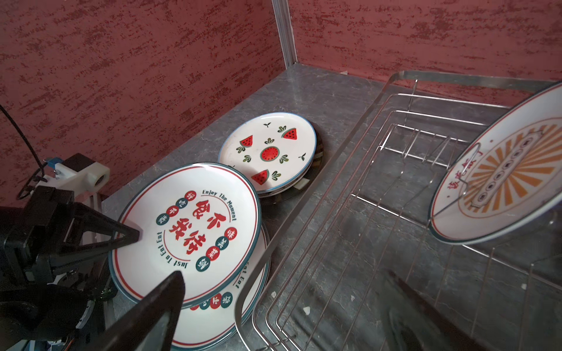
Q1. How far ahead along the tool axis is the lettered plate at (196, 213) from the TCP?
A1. Roughly 18.7 cm.

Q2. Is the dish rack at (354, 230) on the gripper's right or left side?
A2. Right, no doubt.

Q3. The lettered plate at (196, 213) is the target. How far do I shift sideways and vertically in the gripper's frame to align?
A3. Move 12.5 cm left and 10.9 cm down.

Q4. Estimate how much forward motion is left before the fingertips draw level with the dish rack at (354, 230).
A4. Roughly 16.6 cm ahead of the tips.

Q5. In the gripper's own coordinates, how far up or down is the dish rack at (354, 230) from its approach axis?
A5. The gripper should go 12.4 cm down.

